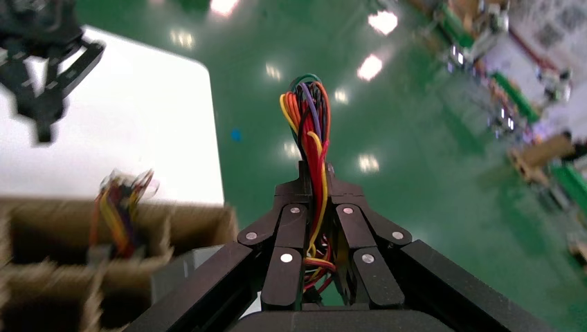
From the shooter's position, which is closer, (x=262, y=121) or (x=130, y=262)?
(x=130, y=262)

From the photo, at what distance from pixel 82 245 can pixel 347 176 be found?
6.493 ft

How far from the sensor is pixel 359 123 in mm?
2851

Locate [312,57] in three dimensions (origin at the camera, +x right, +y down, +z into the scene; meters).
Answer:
(0.181, -1.191, 3.214)

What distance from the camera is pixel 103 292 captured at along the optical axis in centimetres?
45.0

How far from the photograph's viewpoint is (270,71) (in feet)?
8.77

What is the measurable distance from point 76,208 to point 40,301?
0.15 m

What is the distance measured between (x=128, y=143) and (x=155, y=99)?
192mm

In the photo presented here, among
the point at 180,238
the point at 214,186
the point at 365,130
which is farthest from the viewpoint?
the point at 365,130

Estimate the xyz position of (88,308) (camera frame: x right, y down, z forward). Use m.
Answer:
(-0.272, 0.182, 0.392)

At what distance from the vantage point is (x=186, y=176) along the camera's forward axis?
2.763 ft

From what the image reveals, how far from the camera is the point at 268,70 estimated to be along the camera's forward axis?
266.5 cm

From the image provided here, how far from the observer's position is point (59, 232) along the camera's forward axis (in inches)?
16.57

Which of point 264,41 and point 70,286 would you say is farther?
point 264,41

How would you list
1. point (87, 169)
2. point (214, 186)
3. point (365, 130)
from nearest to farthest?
point (87, 169) < point (214, 186) < point (365, 130)

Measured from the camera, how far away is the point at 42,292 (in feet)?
1.28

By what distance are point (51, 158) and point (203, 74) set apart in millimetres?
576

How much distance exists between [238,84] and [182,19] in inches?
27.58

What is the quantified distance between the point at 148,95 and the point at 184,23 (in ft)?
5.77

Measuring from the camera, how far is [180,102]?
975mm

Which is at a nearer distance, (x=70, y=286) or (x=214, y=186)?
(x=70, y=286)

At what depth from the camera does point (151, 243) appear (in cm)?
49.4

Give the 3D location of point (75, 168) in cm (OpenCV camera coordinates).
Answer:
(-50.9, -0.2, 69.3)
